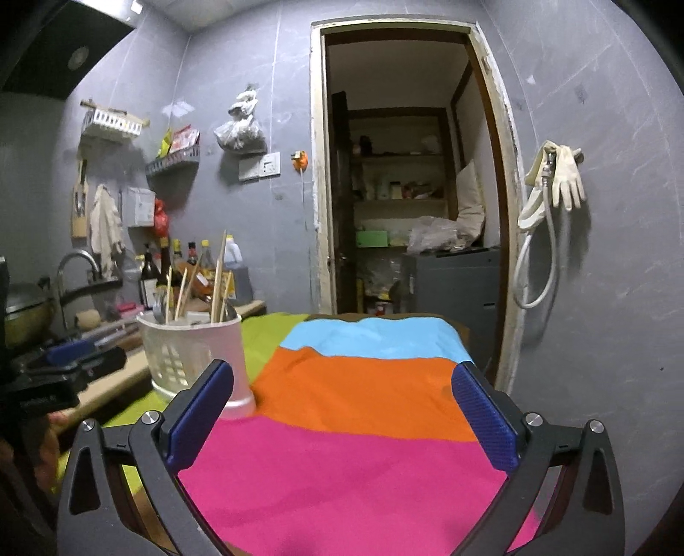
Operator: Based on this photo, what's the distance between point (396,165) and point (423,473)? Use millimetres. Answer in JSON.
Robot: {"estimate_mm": 2208}
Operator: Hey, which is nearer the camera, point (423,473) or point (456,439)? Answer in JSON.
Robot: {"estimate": "point (423,473)"}
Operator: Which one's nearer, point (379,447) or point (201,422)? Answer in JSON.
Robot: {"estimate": "point (201,422)"}
